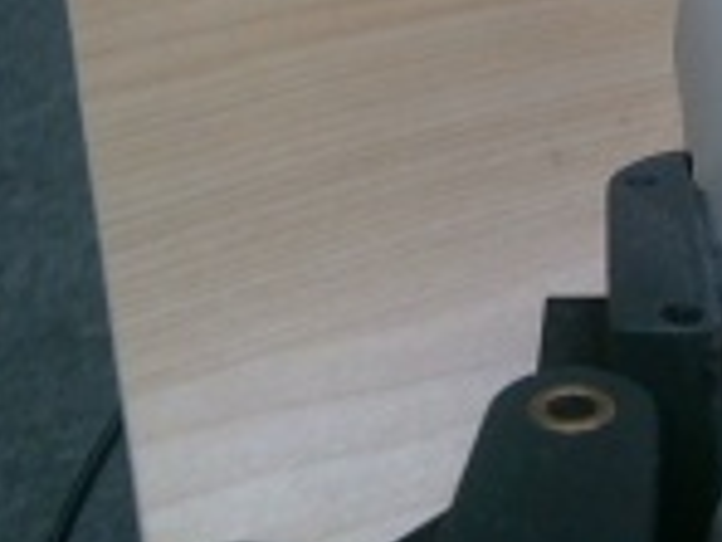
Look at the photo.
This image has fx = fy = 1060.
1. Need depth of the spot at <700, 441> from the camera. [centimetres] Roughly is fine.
The image puts the spot at <700, 441> at a depth of 8 centimetres.
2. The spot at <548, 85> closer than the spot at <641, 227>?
nope
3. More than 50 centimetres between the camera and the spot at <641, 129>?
nope
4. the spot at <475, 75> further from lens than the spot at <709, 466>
yep
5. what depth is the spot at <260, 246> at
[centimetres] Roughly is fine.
The spot at <260, 246> appears at a camera distance of 25 centimetres.
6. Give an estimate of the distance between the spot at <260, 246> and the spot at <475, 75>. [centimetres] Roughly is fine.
The segment joining the spot at <260, 246> and the spot at <475, 75> has a length of 6 centimetres.
